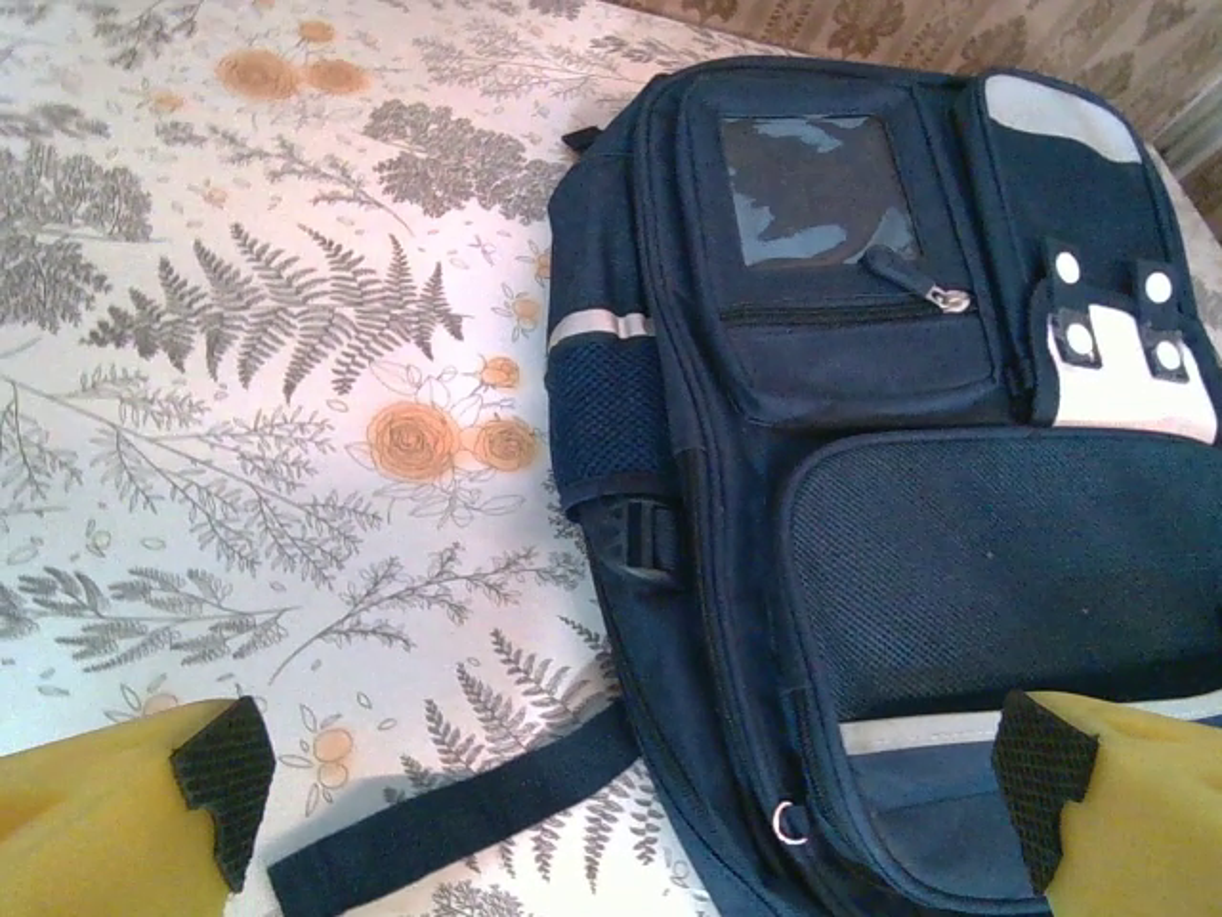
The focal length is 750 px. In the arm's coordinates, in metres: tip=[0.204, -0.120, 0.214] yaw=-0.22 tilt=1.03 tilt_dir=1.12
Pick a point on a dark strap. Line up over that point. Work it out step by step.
Dark strap: at (388, 851)
Going straight down, the gripper lands at: (430, 841)
Offset right in the image ~ -0.014 m
Offset up in the image ~ -0.003 m
Image right, in the arm's axes = (cos(yaw), sin(yaw)) = (cos(-0.22), sin(-0.22)) = (0.976, -0.218)
Image up, in the arm's axes = (-sin(yaw), cos(yaw)) = (0.218, 0.976)
Move = offset right * image right + offset up * image up = -0.014 * (0.976, -0.218) + (-0.003) * (0.218, 0.976) = (-0.014, 0.000) m
New position = tip + move = (0.204, -0.120) + (-0.014, 0.000) = (0.190, -0.120) m
Distance to move = sqrt((-0.014)**2 + 0.000**2) = 0.014 m
Lined up to begin with (within 0.02 m)? 0.014 < 0.02, so yes
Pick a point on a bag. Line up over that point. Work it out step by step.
Bag: at (884, 377)
Going straight down, the gripper lands at: (430, 841)
Offset right in the image ~ 0.141 m
Offset up in the image ~ 0.154 m
Image right, in the arm's axes = (cos(yaw), sin(yaw)) = (cos(-0.22), sin(-0.22)) = (0.976, -0.218)
Image up, in the arm's axes = (-sin(yaw), cos(yaw)) = (0.218, 0.976)
Move = offset right * image right + offset up * image up = 0.141 * (0.976, -0.218) + 0.154 * (0.218, 0.976) = (0.171, 0.120) m
New position = tip + move = (0.204, -0.120) + (0.171, 0.120) = (0.375, 0.000) m
Distance to move = sqrt(0.171**2 + 0.120**2) = 0.209 m
Lined up to begin with (within 0.02 m)? 0.209 >= 0.02, so no
